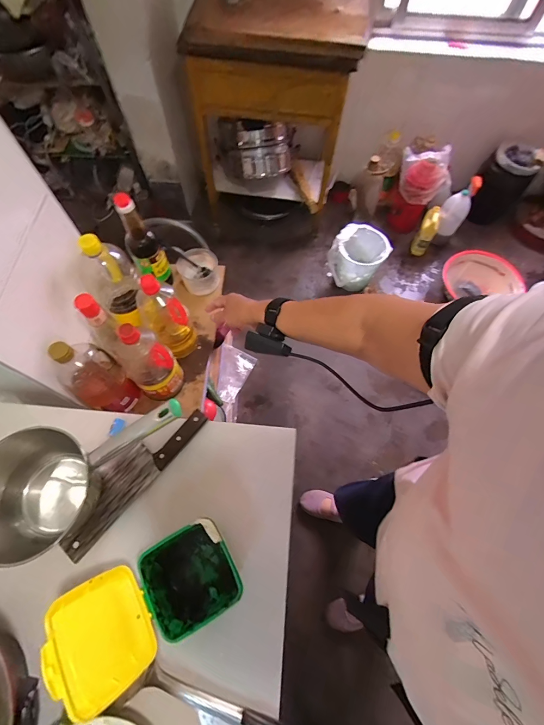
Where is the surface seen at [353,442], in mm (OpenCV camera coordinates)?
(318, 312, 1293)

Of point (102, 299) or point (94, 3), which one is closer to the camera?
point (102, 299)

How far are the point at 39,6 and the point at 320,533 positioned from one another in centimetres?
187.2

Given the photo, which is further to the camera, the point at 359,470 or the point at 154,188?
the point at 154,188

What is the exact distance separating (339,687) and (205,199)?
6.250 feet

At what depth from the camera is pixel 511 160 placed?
1355 mm

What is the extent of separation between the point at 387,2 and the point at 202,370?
1898 millimetres

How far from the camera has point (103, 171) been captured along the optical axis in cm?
148.0

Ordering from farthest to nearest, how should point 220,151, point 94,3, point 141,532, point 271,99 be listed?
1. point 220,151
2. point 271,99
3. point 94,3
4. point 141,532

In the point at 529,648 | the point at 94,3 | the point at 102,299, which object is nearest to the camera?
the point at 529,648

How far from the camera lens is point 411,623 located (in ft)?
0.91

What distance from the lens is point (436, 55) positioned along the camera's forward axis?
1.39 metres

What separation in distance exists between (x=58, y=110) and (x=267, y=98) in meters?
0.90

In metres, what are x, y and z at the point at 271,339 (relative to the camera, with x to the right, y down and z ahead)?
(-0.001, -0.034, 0.496)

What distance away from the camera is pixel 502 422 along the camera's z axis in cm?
20.5

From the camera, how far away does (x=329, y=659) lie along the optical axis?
1011 mm

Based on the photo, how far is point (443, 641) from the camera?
0.24m

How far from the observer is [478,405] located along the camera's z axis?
22.3cm

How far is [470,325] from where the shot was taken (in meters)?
0.25

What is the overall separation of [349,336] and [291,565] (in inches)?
39.14

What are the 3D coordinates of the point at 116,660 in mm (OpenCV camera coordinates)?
(-175, 336, 375)

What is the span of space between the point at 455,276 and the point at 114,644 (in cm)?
163.6

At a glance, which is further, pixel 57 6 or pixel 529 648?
pixel 57 6
